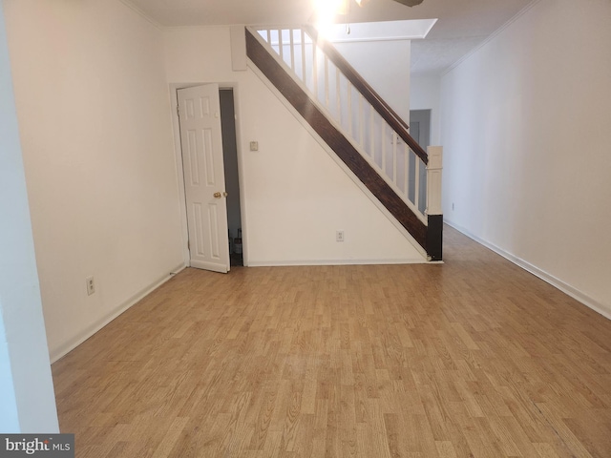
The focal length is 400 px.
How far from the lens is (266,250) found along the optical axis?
4.66 meters

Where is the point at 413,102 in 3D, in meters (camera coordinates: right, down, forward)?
(2.00, -2.33, 7.42)

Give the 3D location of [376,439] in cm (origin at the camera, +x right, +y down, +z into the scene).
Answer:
(30, 90, 172)

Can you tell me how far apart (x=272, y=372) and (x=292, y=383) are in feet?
0.54

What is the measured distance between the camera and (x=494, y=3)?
3.82m

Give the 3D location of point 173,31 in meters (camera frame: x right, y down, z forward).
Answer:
(-1.41, -2.10, 4.29)

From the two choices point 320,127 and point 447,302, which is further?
point 320,127

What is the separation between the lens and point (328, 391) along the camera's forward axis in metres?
2.08

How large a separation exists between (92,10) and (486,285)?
3.96 m

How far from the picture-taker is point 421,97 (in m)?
7.39

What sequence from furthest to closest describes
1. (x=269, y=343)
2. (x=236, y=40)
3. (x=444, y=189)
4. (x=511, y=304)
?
(x=444, y=189)
(x=236, y=40)
(x=511, y=304)
(x=269, y=343)

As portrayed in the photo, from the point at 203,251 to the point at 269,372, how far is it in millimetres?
2558

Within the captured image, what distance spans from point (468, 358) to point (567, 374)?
500mm

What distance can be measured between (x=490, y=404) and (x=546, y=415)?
0.23m

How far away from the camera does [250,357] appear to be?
8.12ft

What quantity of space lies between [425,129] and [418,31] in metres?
2.94

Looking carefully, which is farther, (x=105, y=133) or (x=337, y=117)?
(x=337, y=117)

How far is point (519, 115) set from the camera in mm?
4277

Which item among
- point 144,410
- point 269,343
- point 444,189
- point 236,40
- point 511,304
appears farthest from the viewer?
point 444,189

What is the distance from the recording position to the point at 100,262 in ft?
9.90

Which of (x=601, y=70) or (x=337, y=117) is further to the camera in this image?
(x=337, y=117)

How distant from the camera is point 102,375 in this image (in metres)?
2.31

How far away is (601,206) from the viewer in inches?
118
